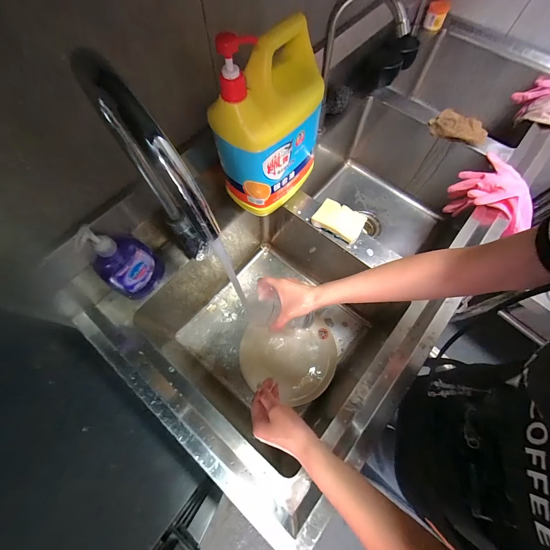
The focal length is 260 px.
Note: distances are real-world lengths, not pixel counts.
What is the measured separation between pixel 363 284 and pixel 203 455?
38.1 cm

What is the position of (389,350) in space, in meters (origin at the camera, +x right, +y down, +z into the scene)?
(0.216, 0.143, 0.499)

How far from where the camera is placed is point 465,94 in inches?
40.09

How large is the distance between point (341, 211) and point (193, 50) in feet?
1.290

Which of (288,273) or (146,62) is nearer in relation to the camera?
(146,62)

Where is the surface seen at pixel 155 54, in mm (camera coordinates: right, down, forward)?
(-172, -319, 383)

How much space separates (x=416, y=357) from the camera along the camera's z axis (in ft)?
1.600

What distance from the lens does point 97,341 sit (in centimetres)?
50.1

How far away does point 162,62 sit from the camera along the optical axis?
0.394 metres

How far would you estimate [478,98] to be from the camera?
1.006 m

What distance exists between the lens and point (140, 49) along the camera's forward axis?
36.8 centimetres

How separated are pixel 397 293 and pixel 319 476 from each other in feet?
0.915

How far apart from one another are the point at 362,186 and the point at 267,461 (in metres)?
0.900

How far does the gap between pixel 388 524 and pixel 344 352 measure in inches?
18.45

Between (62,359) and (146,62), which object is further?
(62,359)

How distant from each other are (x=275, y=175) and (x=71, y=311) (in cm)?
47.1

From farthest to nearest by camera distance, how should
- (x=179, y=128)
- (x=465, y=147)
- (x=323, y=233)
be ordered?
(x=465, y=147), (x=323, y=233), (x=179, y=128)

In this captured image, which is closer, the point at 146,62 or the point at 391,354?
the point at 146,62

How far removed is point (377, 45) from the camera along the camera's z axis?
2.448 feet

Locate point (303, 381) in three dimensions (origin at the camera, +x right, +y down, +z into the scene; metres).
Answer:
(0.076, 0.278, 0.692)

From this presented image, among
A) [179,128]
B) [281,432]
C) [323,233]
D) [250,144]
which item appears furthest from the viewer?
[323,233]

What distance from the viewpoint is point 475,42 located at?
0.917 meters

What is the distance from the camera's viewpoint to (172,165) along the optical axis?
0.221m
